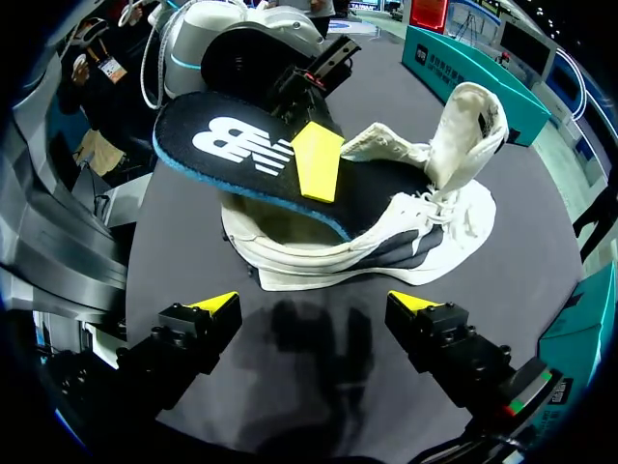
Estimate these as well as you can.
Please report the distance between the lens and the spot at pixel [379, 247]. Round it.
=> about 13 cm
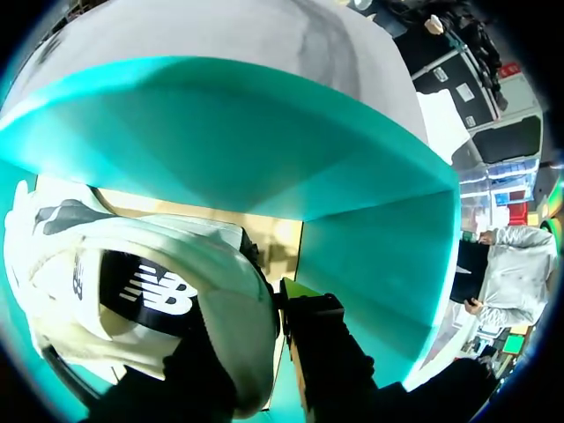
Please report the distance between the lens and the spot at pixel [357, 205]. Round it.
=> about 9 cm
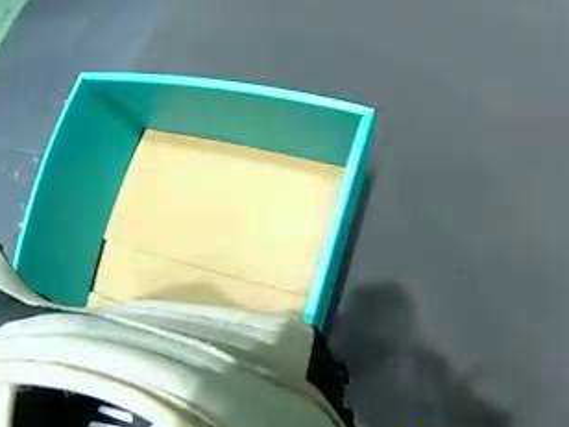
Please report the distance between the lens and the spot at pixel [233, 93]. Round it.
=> about 32 cm
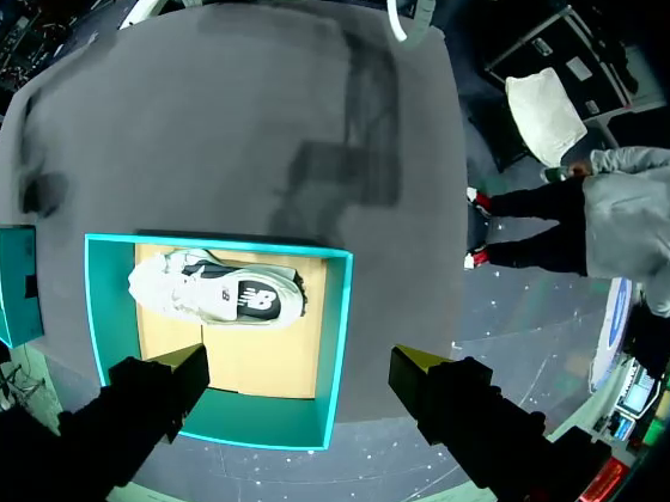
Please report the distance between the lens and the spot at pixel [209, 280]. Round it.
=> about 30 cm
